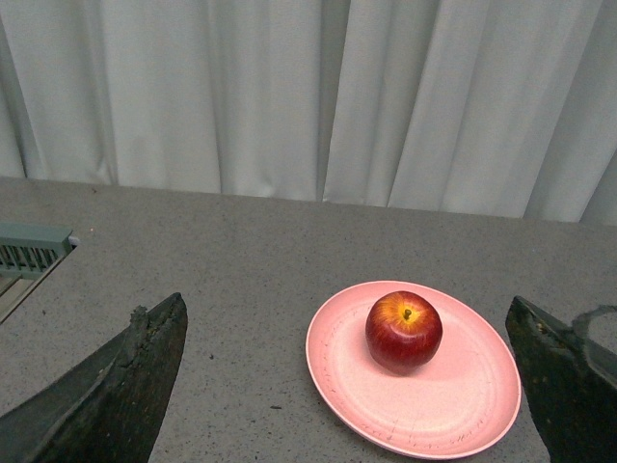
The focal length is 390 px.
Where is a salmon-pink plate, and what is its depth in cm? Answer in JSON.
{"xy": [448, 410], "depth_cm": 38.1}
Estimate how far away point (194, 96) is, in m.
0.650
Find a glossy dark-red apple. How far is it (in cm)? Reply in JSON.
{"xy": [403, 323], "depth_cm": 38.8}
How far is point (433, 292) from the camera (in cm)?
49.6
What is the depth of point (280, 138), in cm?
68.2
